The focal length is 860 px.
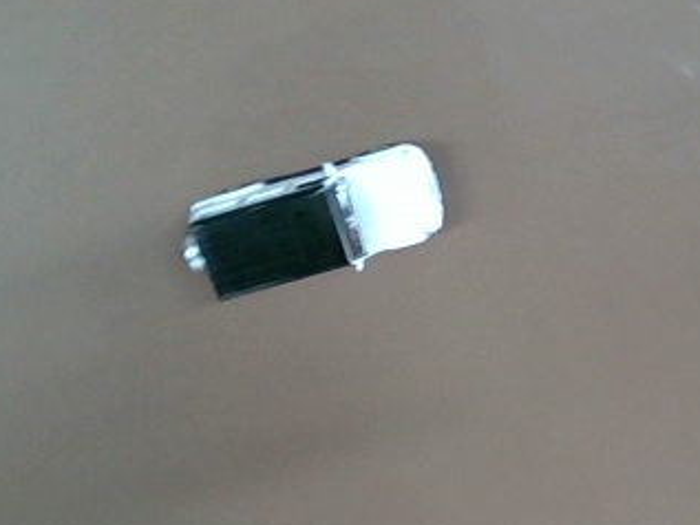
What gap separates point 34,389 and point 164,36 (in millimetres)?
214

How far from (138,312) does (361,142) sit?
158 millimetres

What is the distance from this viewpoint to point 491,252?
479 millimetres

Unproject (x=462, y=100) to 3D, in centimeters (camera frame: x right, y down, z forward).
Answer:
(6.0, -8.5, 46.0)

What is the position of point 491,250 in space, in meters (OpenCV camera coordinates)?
(0.079, -0.007, 0.478)

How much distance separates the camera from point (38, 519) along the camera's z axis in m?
0.536

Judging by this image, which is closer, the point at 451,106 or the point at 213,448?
the point at 451,106

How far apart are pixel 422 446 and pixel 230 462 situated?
0.116 m

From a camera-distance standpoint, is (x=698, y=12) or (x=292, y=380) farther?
(x=292, y=380)

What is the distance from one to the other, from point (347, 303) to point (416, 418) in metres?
0.082

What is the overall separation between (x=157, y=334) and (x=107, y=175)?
91mm

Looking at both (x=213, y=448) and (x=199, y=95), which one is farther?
(x=213, y=448)

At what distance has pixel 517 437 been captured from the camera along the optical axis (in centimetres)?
50.5

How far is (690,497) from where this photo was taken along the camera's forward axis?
1.671 ft

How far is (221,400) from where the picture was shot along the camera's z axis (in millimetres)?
510

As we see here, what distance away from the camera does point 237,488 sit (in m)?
0.523

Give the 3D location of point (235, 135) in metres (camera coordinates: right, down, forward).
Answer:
(-0.059, -0.065, 0.472)

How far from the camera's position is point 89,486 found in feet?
1.733

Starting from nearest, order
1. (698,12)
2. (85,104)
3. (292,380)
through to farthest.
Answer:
(698,12), (85,104), (292,380)

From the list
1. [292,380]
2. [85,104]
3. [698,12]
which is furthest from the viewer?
[292,380]

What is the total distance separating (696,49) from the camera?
44.4 centimetres

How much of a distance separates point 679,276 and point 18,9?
373mm

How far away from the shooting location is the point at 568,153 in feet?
1.516
